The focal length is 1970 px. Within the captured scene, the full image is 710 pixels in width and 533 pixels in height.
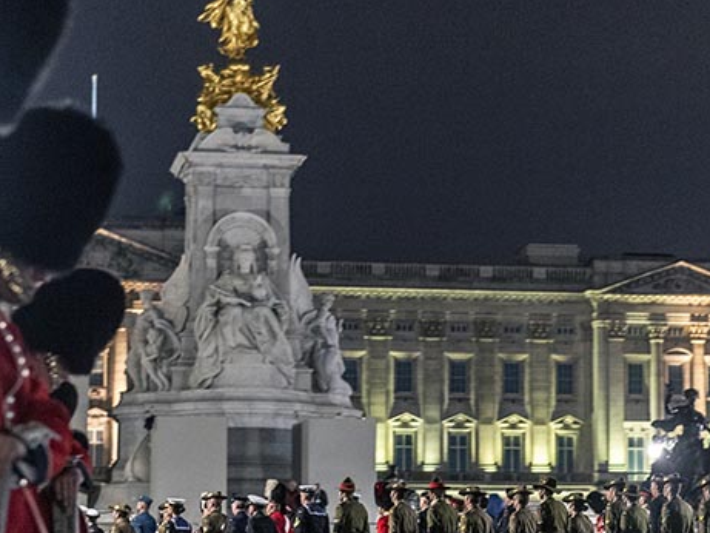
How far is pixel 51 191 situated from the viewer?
675cm

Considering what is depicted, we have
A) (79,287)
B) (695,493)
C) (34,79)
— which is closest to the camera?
(34,79)

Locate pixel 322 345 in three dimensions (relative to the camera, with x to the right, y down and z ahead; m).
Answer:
(-0.53, 1.31, 32.52)

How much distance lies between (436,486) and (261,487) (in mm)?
8083

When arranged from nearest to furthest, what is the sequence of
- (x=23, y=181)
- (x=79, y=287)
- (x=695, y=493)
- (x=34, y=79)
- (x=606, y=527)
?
(x=34, y=79), (x=23, y=181), (x=79, y=287), (x=606, y=527), (x=695, y=493)

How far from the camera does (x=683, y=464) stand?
3330 cm

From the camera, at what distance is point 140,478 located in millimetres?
31616

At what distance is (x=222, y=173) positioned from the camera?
109 feet

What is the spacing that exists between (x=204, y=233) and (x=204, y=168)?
3.58ft

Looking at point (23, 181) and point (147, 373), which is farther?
point (147, 373)

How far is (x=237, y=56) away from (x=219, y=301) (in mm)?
4871

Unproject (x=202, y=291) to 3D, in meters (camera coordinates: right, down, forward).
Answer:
(-2.53, 0.42, 32.84)

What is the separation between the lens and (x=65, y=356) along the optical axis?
8.37m

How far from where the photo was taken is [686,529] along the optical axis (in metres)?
23.0

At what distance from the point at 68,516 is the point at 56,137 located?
1948mm

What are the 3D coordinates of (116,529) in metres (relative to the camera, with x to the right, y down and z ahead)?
(-2.80, 3.08, 23.20)

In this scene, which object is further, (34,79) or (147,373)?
(147,373)

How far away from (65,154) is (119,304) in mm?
1868

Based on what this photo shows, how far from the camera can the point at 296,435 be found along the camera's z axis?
31624mm

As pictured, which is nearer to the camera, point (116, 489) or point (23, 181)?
point (23, 181)

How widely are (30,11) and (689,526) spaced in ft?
61.1

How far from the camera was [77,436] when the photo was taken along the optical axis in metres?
10.6

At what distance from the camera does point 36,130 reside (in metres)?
6.79
